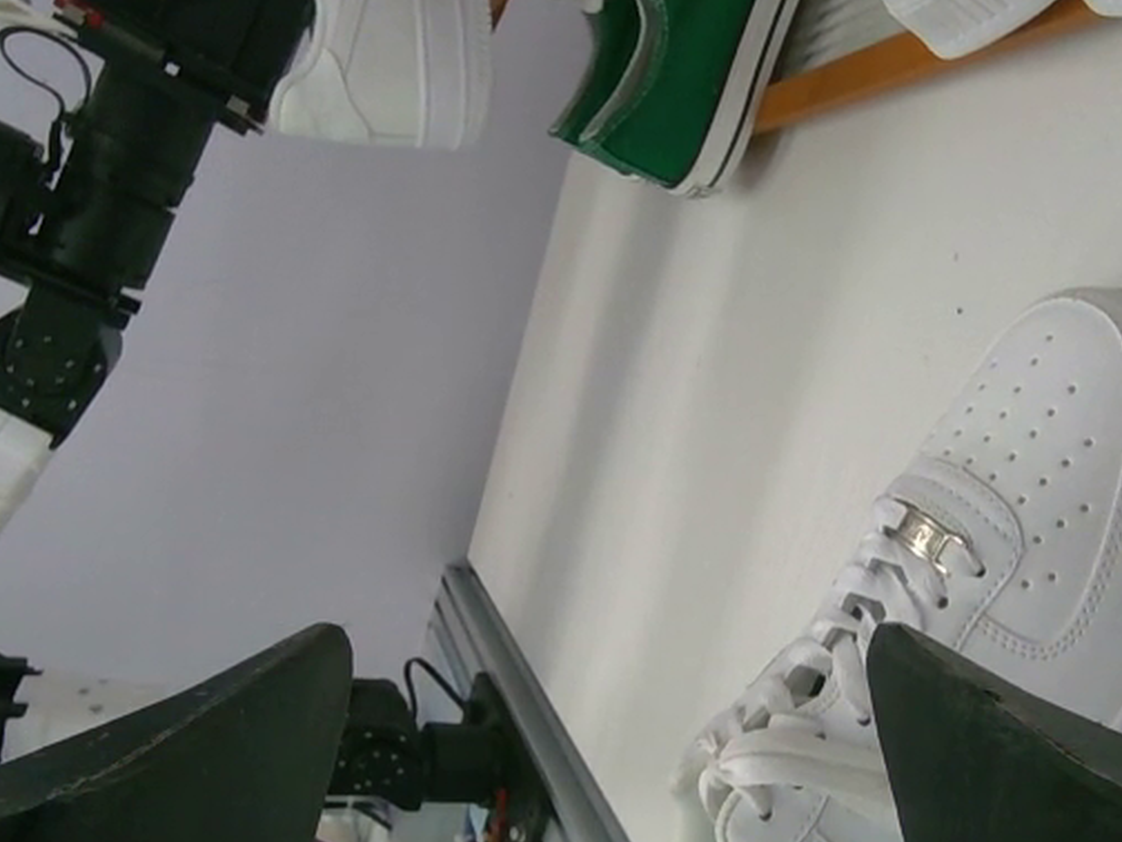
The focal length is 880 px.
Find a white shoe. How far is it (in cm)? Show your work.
Pixel: (395, 63)
Edges: (294, 64), (488, 64)
Apparent span = 488 - 294 = 194 px
Real span ≈ 9.7 cm
Depth = focal length × real span / apparent span = 880 × 9.7 / 194 = 44.0 cm
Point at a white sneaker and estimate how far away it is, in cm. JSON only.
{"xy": [1078, 535], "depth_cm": 22.8}
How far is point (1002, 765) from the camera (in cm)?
9.9
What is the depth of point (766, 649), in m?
0.425
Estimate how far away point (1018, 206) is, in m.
0.325
